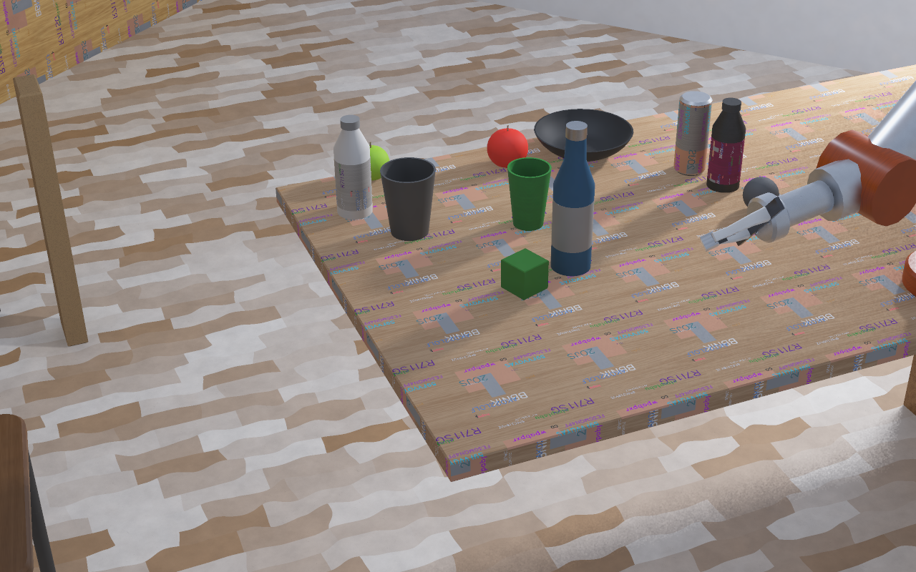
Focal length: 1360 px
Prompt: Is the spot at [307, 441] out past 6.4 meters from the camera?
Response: no

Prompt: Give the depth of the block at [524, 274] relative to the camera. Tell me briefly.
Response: That's 1.93 meters.

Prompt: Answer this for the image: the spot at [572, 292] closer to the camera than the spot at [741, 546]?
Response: yes

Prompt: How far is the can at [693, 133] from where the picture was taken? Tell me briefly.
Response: Around 2.23 meters.

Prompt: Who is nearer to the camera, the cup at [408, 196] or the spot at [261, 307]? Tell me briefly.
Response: That's the cup at [408, 196].

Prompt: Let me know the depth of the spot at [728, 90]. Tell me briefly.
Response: About 4.71 meters from the camera.

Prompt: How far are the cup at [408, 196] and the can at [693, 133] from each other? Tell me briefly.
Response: Roughly 0.51 meters.

